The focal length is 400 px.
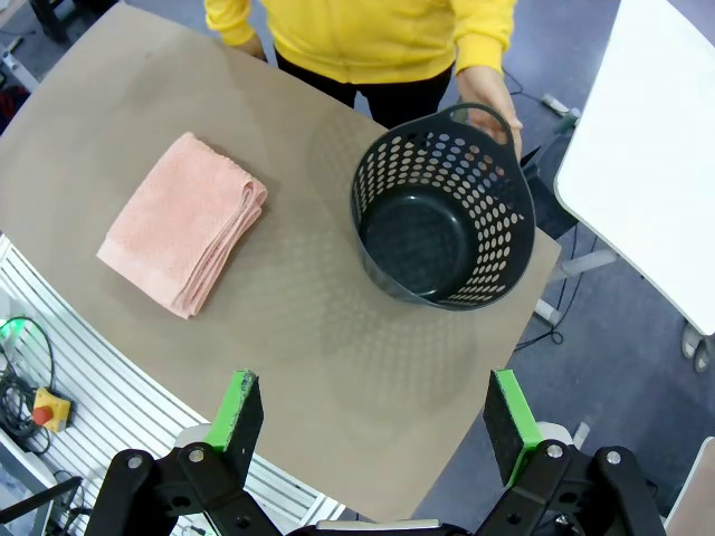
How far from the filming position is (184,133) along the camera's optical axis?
0.635 m

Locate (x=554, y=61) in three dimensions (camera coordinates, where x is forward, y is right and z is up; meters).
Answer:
(1.850, 1.088, 1.184)

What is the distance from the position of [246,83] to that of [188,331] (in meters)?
0.479

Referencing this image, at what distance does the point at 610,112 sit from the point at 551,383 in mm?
1179

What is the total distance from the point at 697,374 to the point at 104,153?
2665 mm

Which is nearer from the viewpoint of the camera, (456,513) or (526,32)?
(456,513)

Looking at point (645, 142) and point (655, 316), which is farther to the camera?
point (655, 316)

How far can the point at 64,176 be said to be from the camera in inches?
25.56

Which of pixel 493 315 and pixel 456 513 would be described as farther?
pixel 456 513

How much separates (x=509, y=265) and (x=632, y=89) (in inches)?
29.53

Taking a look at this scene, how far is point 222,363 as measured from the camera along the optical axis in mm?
623

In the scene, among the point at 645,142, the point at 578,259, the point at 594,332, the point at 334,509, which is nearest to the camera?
the point at 334,509

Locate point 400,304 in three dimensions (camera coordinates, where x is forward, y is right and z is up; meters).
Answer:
(0.662, 0.068, -0.048)

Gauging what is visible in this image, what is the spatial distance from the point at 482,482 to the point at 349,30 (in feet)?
5.471

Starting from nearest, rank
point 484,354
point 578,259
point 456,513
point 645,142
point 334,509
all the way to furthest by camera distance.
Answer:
point 484,354, point 334,509, point 645,142, point 578,259, point 456,513

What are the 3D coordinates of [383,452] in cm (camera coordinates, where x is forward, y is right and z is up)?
(62.0, 4.1, -29.2)

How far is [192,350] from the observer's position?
24.49 inches

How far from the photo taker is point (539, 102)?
178.7cm

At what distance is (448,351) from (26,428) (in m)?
0.959

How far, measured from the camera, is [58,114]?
0.670 meters

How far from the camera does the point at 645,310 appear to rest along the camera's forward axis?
164.3 cm

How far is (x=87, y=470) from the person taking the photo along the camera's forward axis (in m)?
0.688

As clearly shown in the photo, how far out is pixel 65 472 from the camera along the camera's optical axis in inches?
26.70
